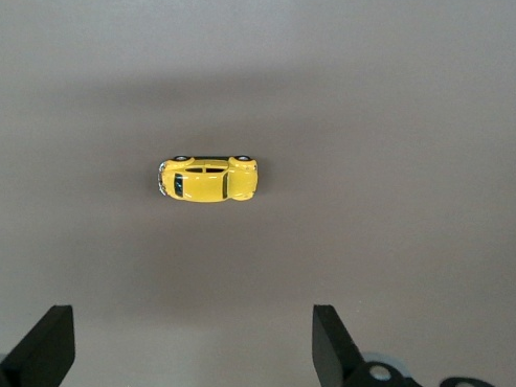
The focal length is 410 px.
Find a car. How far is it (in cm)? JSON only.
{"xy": [207, 178], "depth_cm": 42.2}
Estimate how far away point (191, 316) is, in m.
0.53
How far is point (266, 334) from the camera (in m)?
0.54
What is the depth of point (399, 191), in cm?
47.9
